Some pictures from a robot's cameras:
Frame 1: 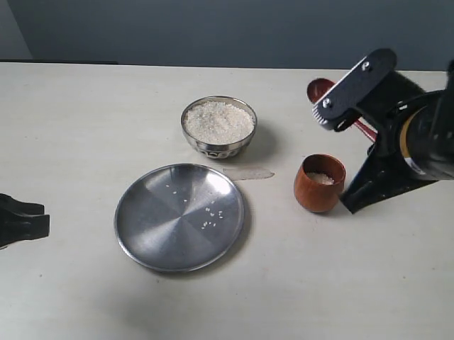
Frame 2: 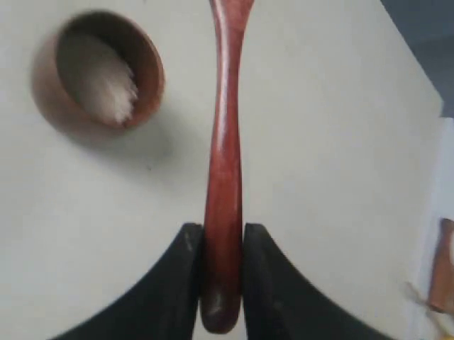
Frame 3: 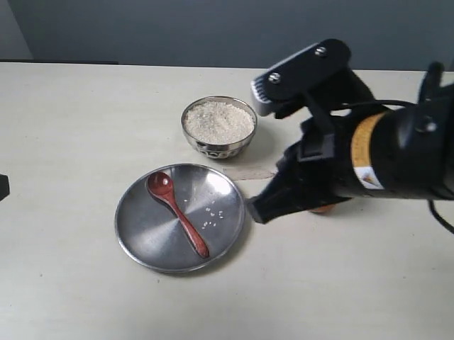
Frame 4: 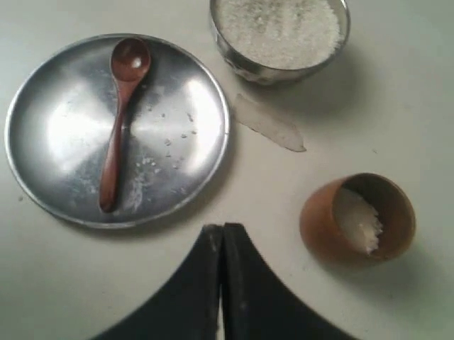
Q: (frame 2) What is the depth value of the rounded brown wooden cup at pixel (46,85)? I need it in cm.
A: Estimated at 20.5cm.
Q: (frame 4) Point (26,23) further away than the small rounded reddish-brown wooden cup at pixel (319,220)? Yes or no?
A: yes
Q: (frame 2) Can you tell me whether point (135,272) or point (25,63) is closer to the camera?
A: Point (25,63) sits closer.
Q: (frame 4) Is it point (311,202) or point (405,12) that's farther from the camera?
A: Point (405,12), it's more distant.
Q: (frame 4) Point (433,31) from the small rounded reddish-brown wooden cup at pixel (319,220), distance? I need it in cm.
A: 32.5cm
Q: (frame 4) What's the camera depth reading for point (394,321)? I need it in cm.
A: Roughly 30.7cm.
